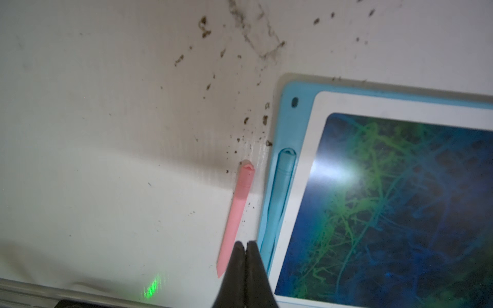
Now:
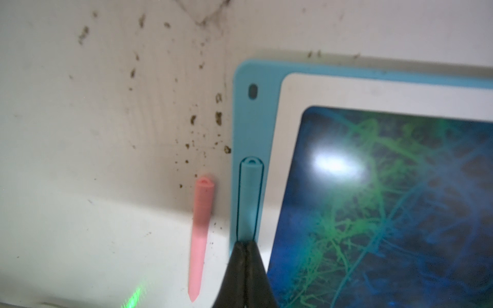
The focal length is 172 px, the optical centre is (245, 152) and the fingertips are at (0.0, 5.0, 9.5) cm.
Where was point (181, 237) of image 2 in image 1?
[220, 216]
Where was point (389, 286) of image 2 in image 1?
[385, 257]
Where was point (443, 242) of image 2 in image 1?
[425, 217]
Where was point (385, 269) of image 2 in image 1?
[383, 242]
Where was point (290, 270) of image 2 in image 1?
[307, 244]
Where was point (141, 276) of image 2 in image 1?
[176, 252]
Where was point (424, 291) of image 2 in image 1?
[413, 261]
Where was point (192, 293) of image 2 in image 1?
[220, 269]
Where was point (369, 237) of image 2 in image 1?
[370, 213]
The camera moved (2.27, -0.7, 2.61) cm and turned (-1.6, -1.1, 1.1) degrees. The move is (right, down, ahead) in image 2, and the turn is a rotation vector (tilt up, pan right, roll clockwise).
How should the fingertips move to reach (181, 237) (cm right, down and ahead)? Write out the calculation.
In image 1: (220, 216)
Lens distortion: small
With the camera's turn undone = (220, 216) rotated by (1.6, 1.1, -1.1) degrees = (225, 211)
Disparity in x = 225 - 181 = 44 px
Pixels from centre = 225 - 245 = -20 px
Depth = (focal length * move right - pixels from centre * move ahead) / disparity = (172 * 2.27 - (-20) * 2.61) / 44 = (390.44 - (-52.2)) / 44 = 442.64 / 44 = 10.1 cm
Right of the camera ~ -3.7 cm
Down from the camera ~ 4.6 cm
From the fingertips = (right, down, depth) - fingertips = (-3.7, 4.6, 10.1) - (0.0, 5.0, 9.5) = (-3.7, -0.4, 0.6) cm
If I closed now, would that point be between the fingertips? maybe
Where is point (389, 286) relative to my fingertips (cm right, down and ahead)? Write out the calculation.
In image 1: (385, 257)
Lens distortion: small
With the camera's turn undone = (385, 257) rotated by (1.6, 1.1, -1.1) degrees = (390, 249)
Disparity in y = 249 - 286 = -37 px
Pixels from centre = 249 - 152 = 97 px
Depth = (focal length * move down - pixels from centre * move ahead) / disparity = (172 * (-0.7) - 97 * 2.61) / (-37) = (-120.4 - 253.17) / (-37) = -373.57 / (-37) = 10.1 cm
Right of the camera ~ 8.4 cm
Down from the camera ~ 7.3 cm
From the fingertips = (right, down, depth) - fingertips = (8.4, 7.3, 10.1) - (0.0, 5.0, 9.5) = (8.4, 2.3, 0.6) cm
If I closed now, would that point be between the fingertips? no
